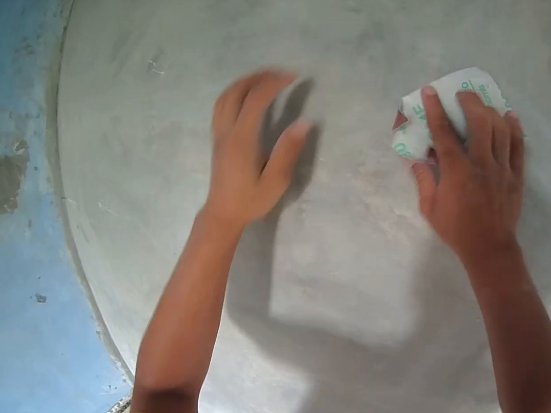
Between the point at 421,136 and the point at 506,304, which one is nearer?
the point at 506,304

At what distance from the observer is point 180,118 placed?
0.368 meters

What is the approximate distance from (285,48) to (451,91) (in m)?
0.179

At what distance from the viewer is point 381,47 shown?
22.5cm

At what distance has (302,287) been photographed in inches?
14.90

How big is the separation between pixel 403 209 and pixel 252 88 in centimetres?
20.0

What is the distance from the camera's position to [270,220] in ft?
1.179

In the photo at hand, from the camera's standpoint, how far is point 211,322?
0.970ft

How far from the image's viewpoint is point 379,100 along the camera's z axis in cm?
24.7

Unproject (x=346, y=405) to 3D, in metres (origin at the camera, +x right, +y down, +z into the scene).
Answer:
(0.130, 0.419, 0.454)

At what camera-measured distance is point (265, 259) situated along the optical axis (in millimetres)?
389

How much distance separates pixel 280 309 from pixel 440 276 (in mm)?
249

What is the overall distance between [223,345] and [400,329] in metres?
0.390

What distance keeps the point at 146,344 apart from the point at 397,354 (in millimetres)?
358

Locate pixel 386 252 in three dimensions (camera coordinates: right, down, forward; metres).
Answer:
(0.129, 0.053, 0.300)

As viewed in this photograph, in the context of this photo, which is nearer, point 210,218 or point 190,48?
point 210,218

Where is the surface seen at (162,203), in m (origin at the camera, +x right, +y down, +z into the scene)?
(-0.196, -0.009, 0.445)

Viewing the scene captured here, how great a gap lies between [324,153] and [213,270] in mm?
171

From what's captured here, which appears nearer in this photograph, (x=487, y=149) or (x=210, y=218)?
(x=487, y=149)

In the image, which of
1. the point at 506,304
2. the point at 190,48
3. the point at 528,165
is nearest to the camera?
the point at 506,304

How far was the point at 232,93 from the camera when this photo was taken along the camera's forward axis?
0.246m

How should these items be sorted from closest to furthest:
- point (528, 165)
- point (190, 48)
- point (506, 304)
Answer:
1. point (506, 304)
2. point (528, 165)
3. point (190, 48)

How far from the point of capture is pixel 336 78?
25.8 centimetres
